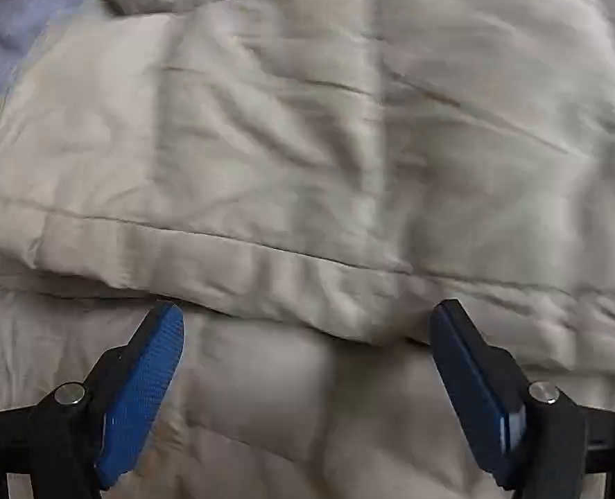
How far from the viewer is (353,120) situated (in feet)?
0.418

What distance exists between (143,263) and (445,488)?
4.88 inches

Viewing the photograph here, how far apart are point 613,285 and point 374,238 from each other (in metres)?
0.071

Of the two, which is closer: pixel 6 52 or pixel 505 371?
pixel 505 371

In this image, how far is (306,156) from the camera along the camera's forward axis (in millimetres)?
133

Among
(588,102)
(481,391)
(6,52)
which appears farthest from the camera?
(6,52)

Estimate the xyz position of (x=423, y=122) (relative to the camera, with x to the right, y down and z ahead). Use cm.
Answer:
(3.5, -3.7, 11.9)

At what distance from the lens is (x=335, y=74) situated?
130mm

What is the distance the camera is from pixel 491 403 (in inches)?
2.74

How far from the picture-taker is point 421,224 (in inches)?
4.63

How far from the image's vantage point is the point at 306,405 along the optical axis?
0.133 metres

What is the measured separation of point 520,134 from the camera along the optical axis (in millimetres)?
106

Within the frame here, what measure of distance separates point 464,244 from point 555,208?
1.11 inches

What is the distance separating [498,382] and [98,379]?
0.078m

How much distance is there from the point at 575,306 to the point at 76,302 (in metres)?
0.202

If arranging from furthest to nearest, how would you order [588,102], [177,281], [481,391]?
1. [177,281]
2. [588,102]
3. [481,391]

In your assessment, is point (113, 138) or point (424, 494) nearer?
point (424, 494)

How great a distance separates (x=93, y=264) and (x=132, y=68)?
0.088 metres

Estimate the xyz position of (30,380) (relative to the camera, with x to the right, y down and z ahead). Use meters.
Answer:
(-0.141, 0.073, 0.180)

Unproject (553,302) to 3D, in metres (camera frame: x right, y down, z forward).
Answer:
(0.066, 0.016, 0.100)

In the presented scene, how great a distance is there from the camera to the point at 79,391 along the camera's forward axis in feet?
0.229

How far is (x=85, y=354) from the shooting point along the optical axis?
0.560ft
